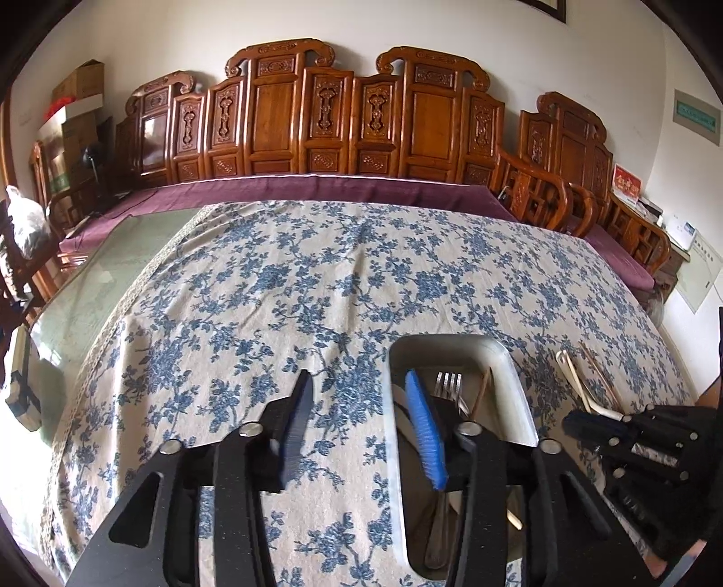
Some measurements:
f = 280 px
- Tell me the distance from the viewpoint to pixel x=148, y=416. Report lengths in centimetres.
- 21.4 cm
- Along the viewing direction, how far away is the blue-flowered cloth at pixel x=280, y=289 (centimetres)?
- 37.0 cm
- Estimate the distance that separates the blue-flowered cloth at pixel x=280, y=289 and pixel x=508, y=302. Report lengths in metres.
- 0.335 m
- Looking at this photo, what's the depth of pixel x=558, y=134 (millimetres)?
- 940 mm
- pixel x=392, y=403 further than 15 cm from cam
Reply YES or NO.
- YES
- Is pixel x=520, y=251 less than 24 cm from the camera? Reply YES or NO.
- NO
